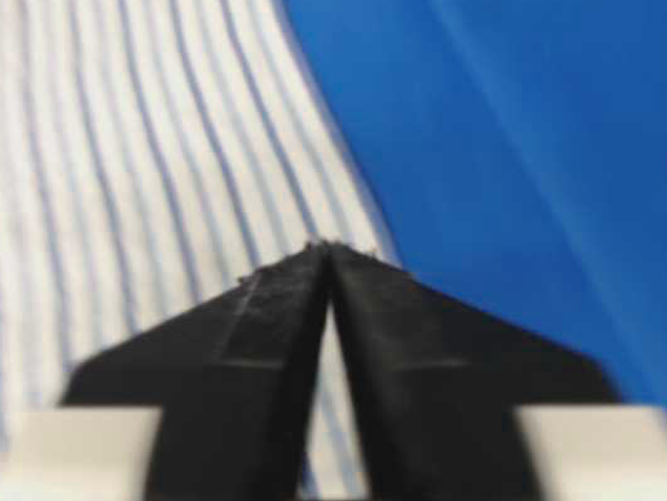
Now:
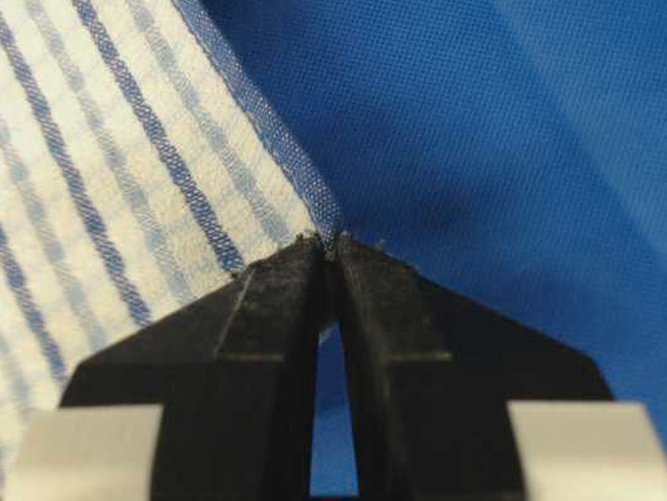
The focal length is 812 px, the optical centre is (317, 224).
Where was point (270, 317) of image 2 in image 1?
on the gripper
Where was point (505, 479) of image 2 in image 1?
on the gripper
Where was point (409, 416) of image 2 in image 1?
on the gripper
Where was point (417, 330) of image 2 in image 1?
on the gripper
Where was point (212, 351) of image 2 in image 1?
on the gripper
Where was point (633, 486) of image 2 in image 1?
on the gripper
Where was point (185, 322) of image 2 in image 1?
on the gripper
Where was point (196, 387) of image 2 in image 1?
on the gripper
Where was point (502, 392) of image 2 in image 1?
on the gripper
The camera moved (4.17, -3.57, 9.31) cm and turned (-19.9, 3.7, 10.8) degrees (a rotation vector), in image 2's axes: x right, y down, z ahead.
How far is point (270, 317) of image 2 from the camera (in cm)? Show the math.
Same point in image 1: it moves with the camera, so can't triangulate
Estimated depth ~ 10.1 cm
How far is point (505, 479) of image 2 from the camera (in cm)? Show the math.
Same point in image 1: it moves with the camera, so can't triangulate
Estimated depth ~ 7.8 cm
